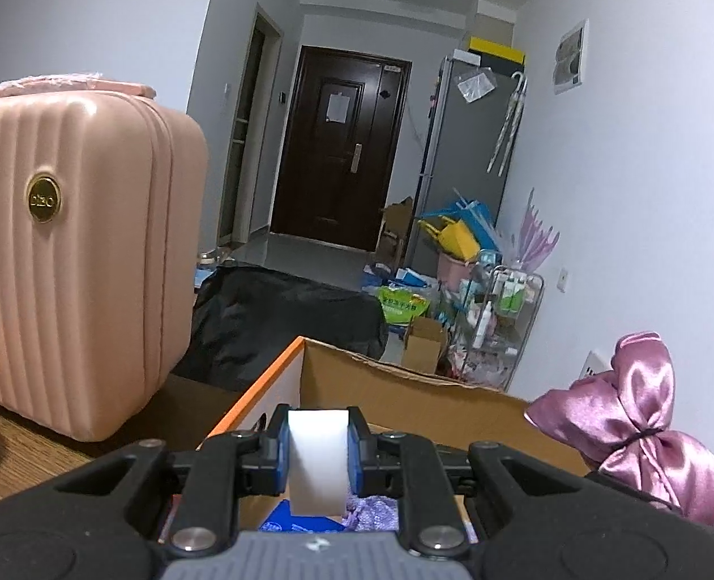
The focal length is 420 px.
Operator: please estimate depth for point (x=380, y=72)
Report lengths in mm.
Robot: 4093 millimeters.
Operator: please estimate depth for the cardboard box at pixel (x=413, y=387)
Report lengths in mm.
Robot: 339 millimeters.
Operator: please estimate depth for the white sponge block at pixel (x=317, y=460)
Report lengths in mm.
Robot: 121 millimeters.
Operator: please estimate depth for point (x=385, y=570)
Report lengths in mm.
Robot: 51 millimeters.
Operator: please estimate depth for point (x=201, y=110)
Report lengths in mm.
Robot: 2395 millimeters.
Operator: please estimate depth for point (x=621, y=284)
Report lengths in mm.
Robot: 1140 millimeters.
